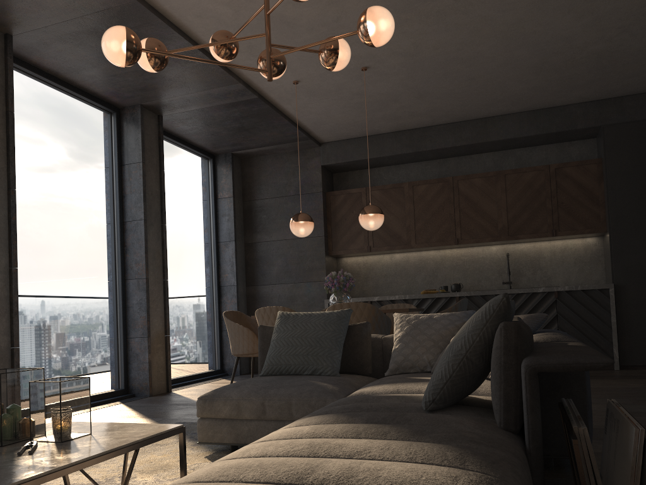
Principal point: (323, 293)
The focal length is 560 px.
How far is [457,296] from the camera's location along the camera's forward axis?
22.0ft

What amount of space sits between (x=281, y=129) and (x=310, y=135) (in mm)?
533

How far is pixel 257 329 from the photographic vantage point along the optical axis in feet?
18.9

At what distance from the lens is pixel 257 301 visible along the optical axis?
304 inches

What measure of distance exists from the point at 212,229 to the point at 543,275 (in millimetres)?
4332

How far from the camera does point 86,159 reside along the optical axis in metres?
5.40

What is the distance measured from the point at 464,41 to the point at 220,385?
170 inches

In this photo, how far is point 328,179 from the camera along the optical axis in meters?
7.74

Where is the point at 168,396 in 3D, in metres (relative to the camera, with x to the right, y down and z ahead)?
(-1.55, 1.03, 5.58)

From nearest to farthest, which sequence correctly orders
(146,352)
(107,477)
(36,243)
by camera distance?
(107,477), (36,243), (146,352)

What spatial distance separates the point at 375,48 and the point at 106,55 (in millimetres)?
2824

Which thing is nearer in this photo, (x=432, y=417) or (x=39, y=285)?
(x=432, y=417)

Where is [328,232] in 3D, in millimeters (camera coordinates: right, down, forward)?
(73, -833, 7552)

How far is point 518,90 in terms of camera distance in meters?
5.97

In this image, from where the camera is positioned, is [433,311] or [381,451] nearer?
[381,451]

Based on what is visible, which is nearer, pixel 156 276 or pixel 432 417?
pixel 432 417

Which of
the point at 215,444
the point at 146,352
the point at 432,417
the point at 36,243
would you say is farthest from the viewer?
the point at 146,352

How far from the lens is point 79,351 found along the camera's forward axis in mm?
5175

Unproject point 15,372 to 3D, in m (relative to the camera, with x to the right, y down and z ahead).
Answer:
(-1.13, 0.29, 2.05)

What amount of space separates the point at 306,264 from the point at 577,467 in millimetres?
6062

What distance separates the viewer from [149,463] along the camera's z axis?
2855 mm

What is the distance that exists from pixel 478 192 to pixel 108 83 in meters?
4.35

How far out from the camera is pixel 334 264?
777 centimetres
